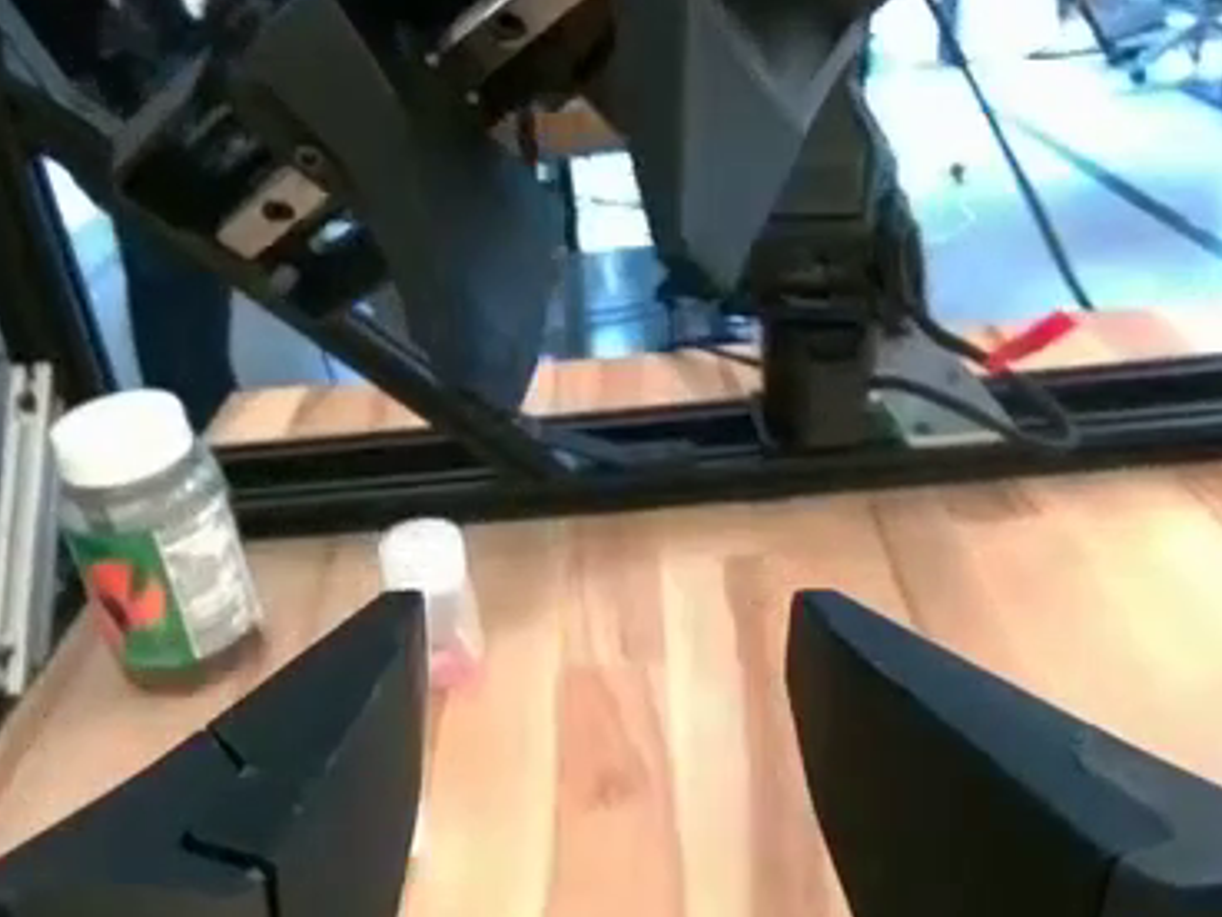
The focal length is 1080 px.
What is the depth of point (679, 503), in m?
0.522
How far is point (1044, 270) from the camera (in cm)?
278.9
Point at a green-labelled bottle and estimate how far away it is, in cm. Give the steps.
Location: (151, 539)
Endpoints: (96, 401), (211, 659)
Size in pixels = √((211 − 96)² + (659 − 401)²) = 282 px
Physical size ≈ 11.2 cm
Depth = focal length × physical size ÷ size in pixels = 1080 × 11.2 ÷ 282 = 42.9 cm
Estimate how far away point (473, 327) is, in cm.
14.5
